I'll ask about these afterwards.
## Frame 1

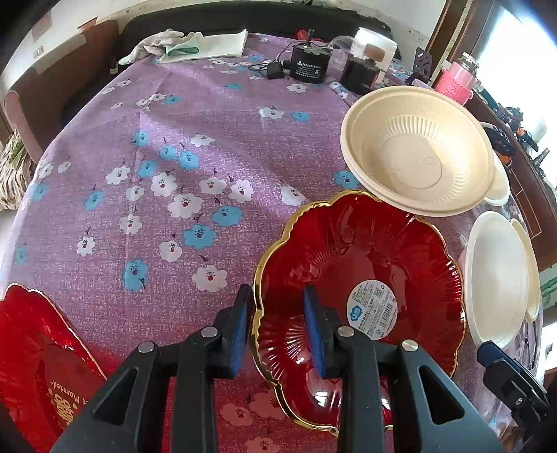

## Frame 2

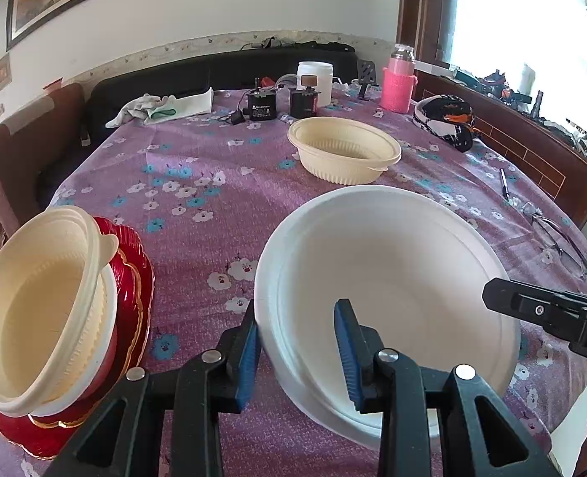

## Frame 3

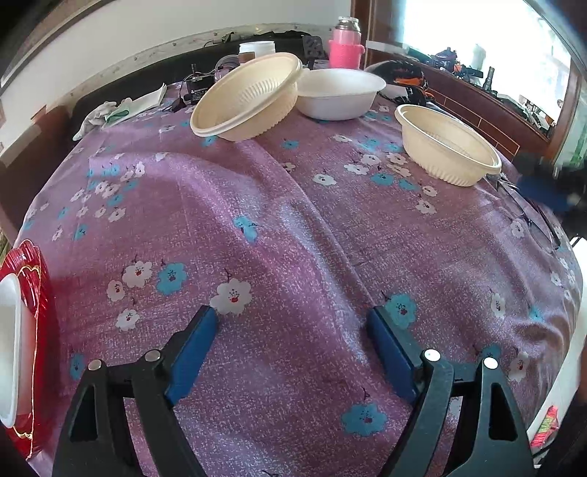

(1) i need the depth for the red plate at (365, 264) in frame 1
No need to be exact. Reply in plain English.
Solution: About 15 cm from the camera.
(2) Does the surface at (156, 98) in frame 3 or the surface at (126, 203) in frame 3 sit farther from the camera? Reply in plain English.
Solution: Farther: the surface at (156, 98) in frame 3
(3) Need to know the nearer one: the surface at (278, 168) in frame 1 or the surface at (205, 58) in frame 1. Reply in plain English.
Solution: Going with the surface at (278, 168) in frame 1.
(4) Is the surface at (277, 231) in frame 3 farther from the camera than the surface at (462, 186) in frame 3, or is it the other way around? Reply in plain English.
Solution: The surface at (462, 186) in frame 3 is the more distant one.
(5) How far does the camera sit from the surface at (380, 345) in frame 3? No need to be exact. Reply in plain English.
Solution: Around 10 cm.
